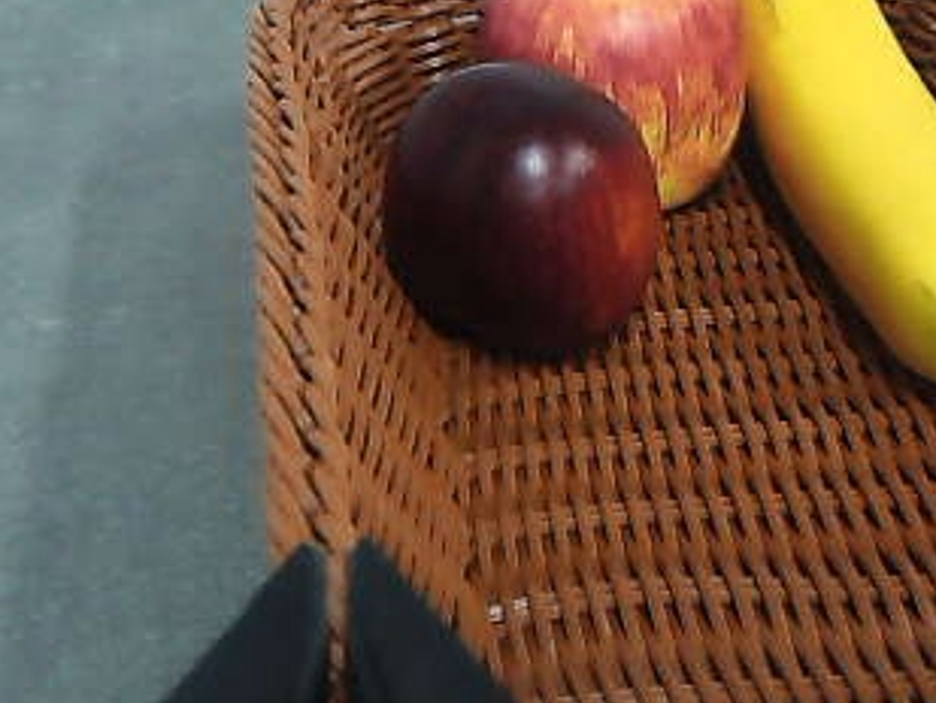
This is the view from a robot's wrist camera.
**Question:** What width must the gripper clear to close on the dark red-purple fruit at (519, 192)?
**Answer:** 6.3cm

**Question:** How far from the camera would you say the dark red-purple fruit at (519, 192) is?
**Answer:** 29.6cm

